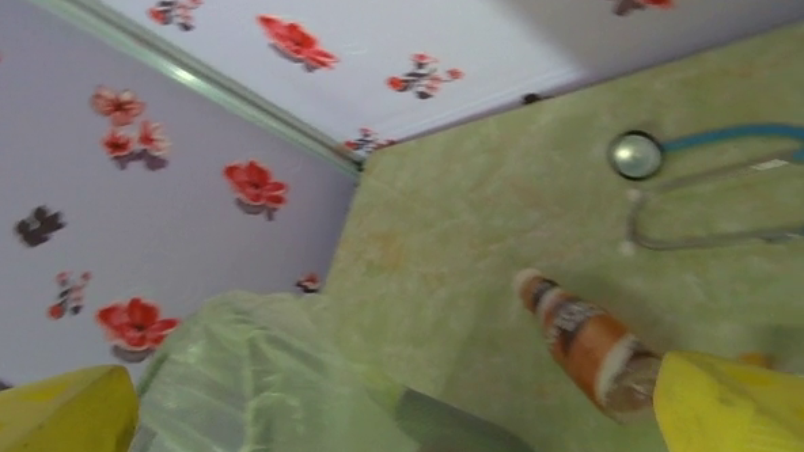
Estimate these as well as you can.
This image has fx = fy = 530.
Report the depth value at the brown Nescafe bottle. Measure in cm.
36.0 cm.

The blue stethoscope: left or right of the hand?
Right.

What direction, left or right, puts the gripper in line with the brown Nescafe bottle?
Right.

